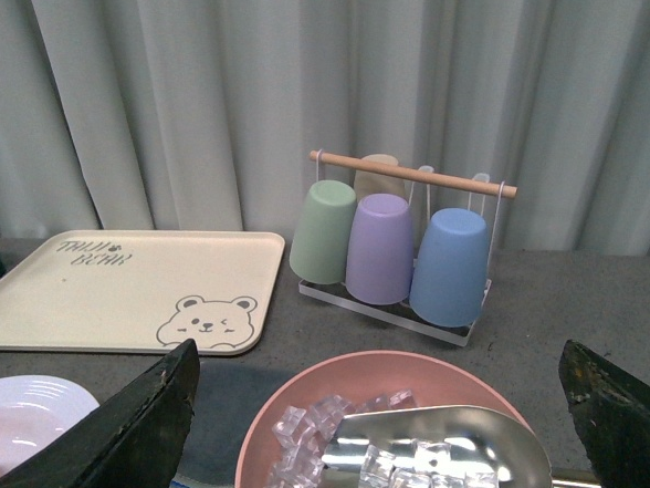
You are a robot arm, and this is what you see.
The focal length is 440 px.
- What's the range from the camera to the plate located at 35,406?
- About 42.3 centimetres.
- Looking at this photo, would you say the pink bowl located at 302,396 is nearer to the camera than the spot at pixel 480,366?
- Yes.
- Depth-wise, the spot at pixel 98,460 or the spot at pixel 573,103: which comes first?
- The spot at pixel 98,460.
- Distance of the spot at pixel 413,191 from the lens?
- About 54.9 centimetres.
- Between the spot at pixel 515,190 and the spot at pixel 649,224, what's closest to the camera?
- The spot at pixel 515,190.
